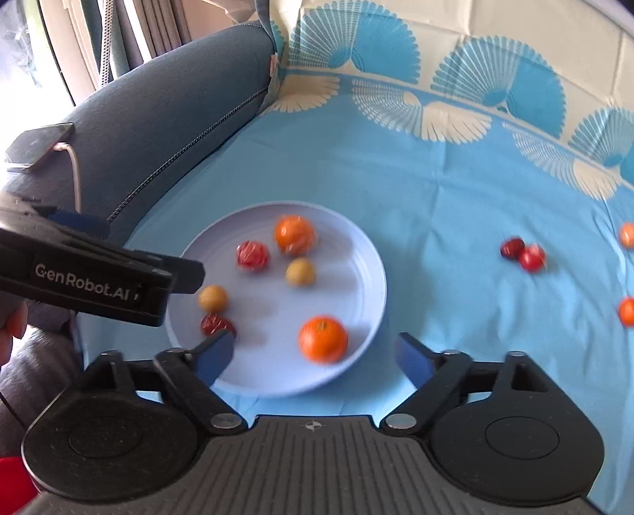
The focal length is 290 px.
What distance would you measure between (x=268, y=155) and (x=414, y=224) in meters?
0.228

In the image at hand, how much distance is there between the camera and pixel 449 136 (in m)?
0.420

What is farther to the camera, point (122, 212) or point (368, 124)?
point (368, 124)

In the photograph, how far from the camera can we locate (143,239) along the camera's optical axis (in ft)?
1.008

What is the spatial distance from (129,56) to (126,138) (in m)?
0.627

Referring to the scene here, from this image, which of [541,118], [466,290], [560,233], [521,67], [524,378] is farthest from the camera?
[541,118]

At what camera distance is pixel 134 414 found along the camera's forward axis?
0.173 feet

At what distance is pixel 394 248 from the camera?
12.05 inches

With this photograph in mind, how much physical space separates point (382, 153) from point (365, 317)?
0.862 feet

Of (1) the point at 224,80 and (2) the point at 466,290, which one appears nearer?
(2) the point at 466,290

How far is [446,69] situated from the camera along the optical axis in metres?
0.420

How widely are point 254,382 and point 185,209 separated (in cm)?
23.0

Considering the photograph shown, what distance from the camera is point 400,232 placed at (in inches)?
12.52

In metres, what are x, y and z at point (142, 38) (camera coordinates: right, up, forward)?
(-0.459, 0.604, 0.510)

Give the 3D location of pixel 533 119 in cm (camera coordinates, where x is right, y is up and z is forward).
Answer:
(41.6, 27.8, 39.9)

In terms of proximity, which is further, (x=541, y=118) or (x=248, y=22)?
(x=248, y=22)

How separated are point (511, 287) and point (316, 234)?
21.4cm

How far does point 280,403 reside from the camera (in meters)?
0.219

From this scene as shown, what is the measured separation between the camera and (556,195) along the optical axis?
33.2cm

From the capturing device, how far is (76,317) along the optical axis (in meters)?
0.256

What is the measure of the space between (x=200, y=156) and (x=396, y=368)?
40.5 cm

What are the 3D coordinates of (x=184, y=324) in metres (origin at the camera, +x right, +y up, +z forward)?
(-0.118, -0.053, 0.247)

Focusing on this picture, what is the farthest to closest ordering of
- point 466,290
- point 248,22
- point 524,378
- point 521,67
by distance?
point 248,22 > point 521,67 > point 466,290 > point 524,378
